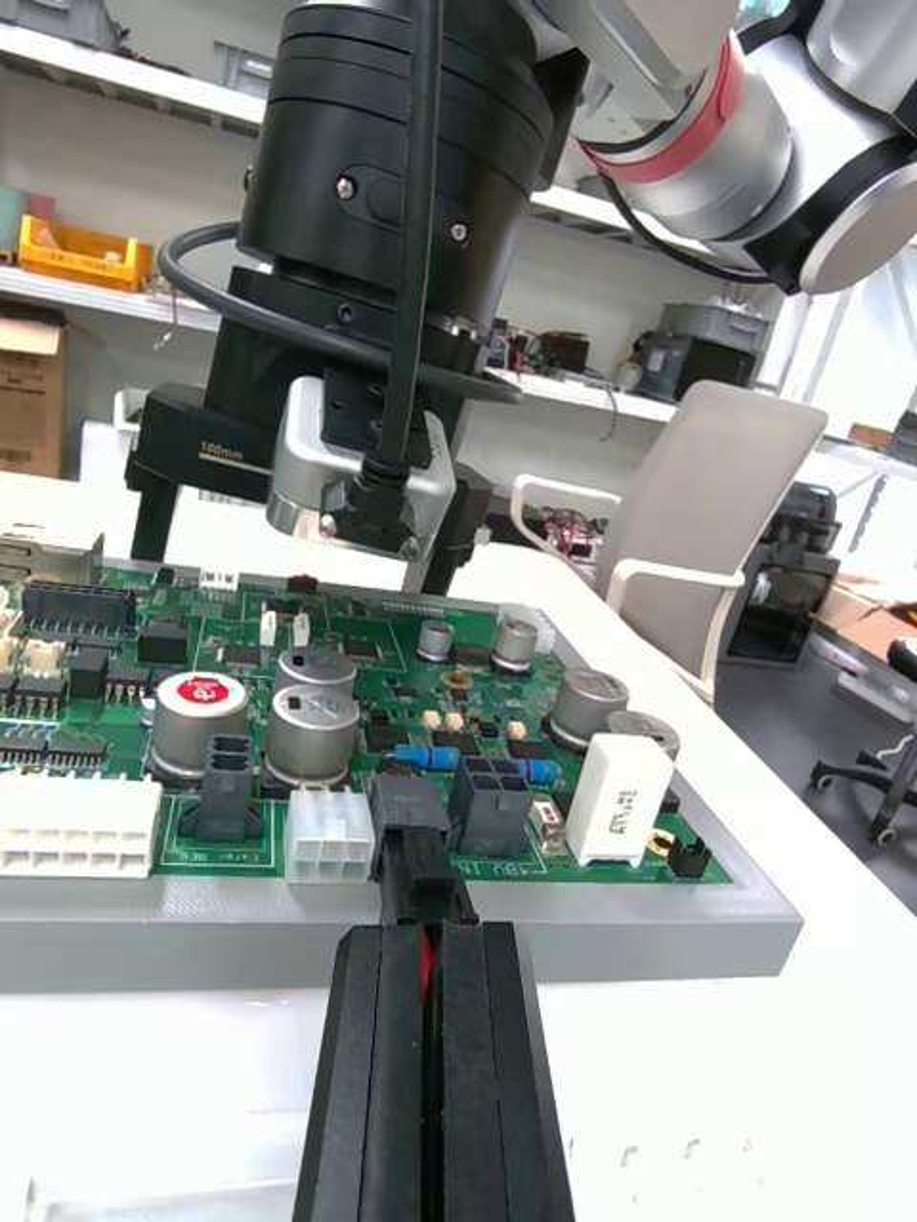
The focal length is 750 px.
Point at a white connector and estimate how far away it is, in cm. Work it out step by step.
Pixel: (37, 825)
Opposite edges: (78, 877), (81, 780)
Span in the image = √((81 - 78)² + (877 - 780)²) = 97 px
Physical span ≈ 1.5 cm
Depth = focal length · physical span / span in the image = 750 · 1.5 / 97 = 11.6 cm
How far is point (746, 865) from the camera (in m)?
0.161
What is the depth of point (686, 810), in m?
0.177
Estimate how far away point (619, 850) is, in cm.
14.9
